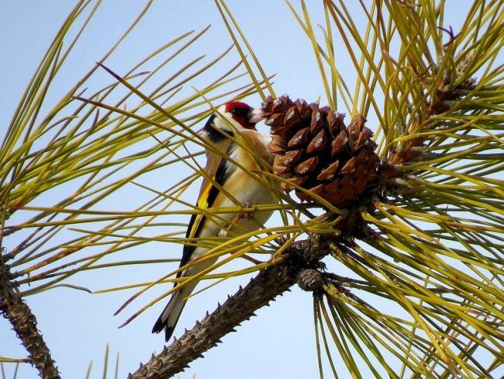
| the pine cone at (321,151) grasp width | 5 cm |
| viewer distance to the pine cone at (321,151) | 47 cm |
